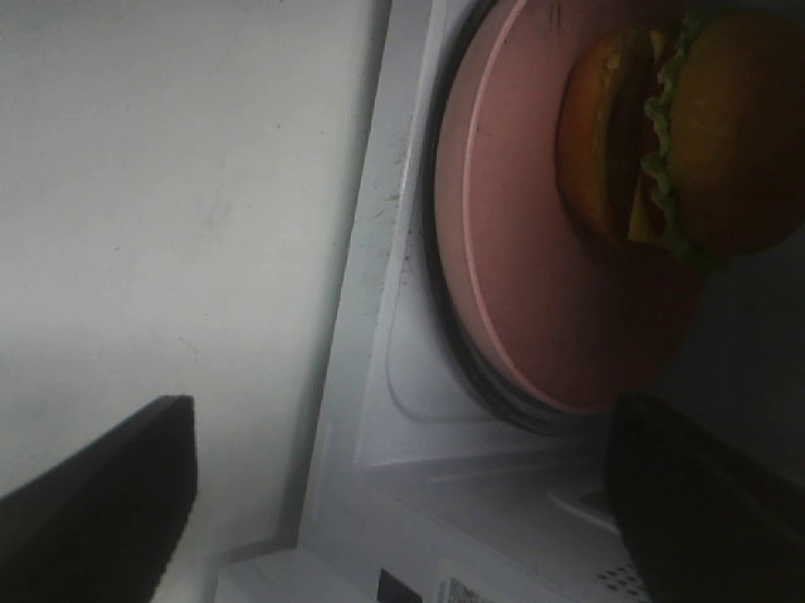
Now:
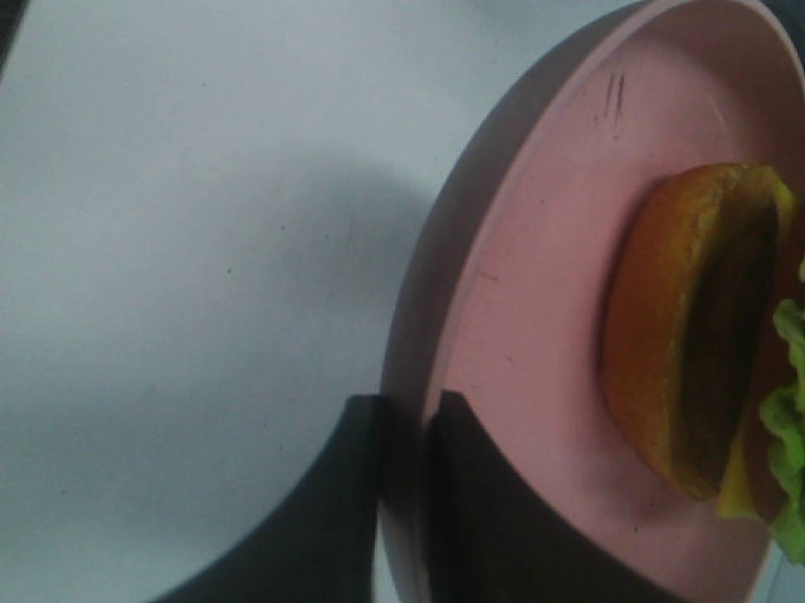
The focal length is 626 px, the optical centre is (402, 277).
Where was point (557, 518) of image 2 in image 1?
on the gripper
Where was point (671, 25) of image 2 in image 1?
out of view
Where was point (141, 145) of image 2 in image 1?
out of view
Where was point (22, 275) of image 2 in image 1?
out of view
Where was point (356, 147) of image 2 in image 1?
out of view
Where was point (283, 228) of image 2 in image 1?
out of view
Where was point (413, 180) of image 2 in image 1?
out of view
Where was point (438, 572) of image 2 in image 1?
on the gripper
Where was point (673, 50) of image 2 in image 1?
out of view
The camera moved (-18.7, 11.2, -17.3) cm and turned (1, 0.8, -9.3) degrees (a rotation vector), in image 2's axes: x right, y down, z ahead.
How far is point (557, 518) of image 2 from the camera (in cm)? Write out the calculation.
In image 1: it moves with the camera, so can't triangulate
Estimated depth ~ 7.7 cm
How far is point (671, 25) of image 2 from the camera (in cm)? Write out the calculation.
In image 1: out of view, so can't triangulate
Estimated depth ~ 15.4 cm
